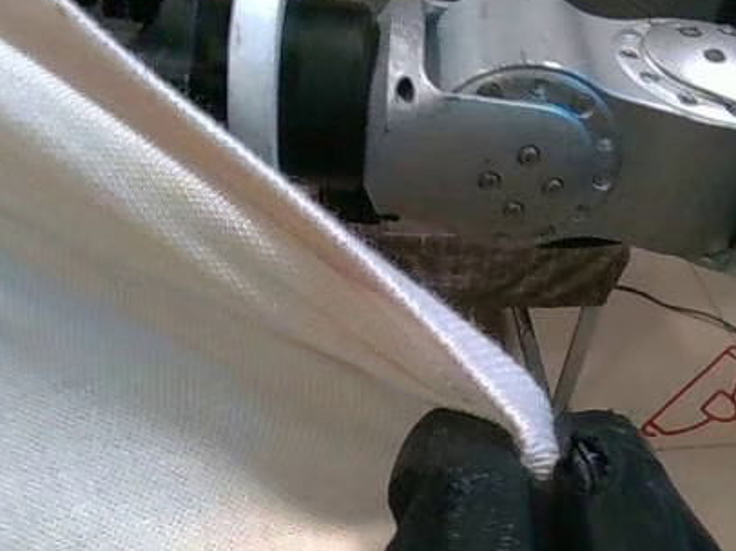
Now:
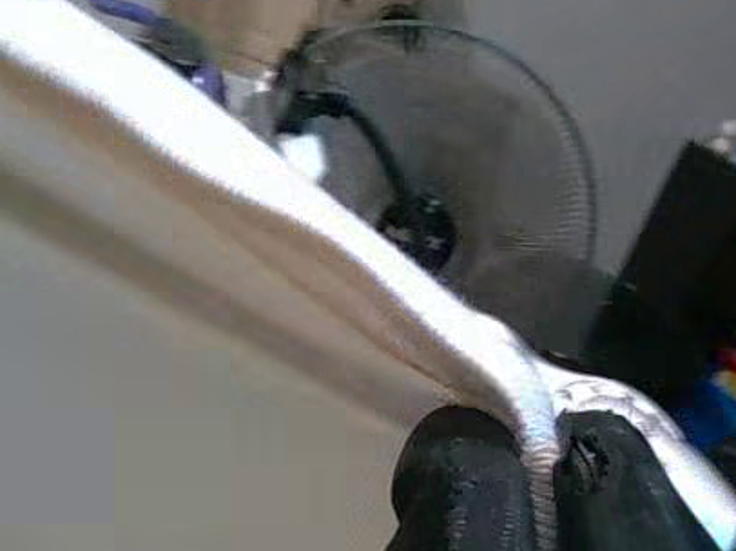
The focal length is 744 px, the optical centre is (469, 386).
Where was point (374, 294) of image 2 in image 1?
moved
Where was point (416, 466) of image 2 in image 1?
on the gripper
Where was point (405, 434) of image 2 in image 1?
on the gripper
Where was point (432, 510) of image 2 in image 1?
on the gripper
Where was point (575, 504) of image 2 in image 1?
on the gripper
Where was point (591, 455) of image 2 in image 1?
on the gripper
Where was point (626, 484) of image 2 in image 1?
on the gripper
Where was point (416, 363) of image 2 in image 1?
moved
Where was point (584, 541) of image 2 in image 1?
on the gripper
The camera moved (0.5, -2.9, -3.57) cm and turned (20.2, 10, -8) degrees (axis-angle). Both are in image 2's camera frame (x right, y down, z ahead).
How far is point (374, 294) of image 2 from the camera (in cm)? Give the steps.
Same point in image 1: it moved, so can't triangulate
Depth by eye ~ 8.8 cm
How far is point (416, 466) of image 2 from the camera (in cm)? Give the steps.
Same point in image 1: it moves with the camera, so can't triangulate
Depth by eye ~ 8.1 cm
